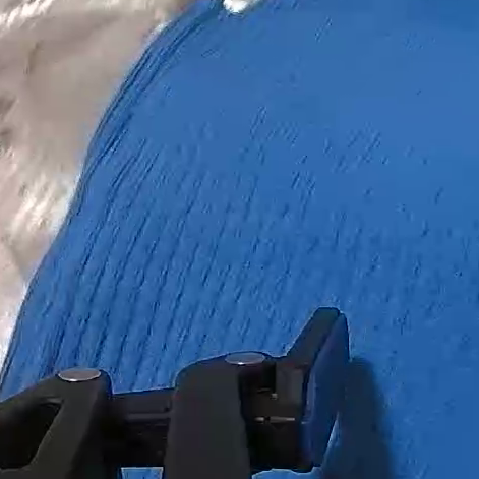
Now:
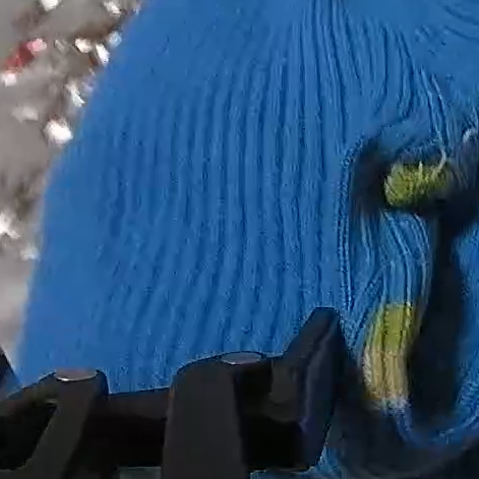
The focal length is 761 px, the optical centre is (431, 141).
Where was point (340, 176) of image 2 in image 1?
out of view
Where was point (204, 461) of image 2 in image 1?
on the gripper
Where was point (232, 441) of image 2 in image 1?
on the gripper
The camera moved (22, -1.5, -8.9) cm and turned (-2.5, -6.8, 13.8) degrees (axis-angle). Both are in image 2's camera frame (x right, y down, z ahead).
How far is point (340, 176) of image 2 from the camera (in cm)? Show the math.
Same point in image 1: out of view, so can't triangulate
Estimated depth ≈ 14.9 cm
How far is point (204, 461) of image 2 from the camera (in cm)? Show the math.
Same point in image 1: it moves with the camera, so can't triangulate
Estimated depth ≈ 6.9 cm
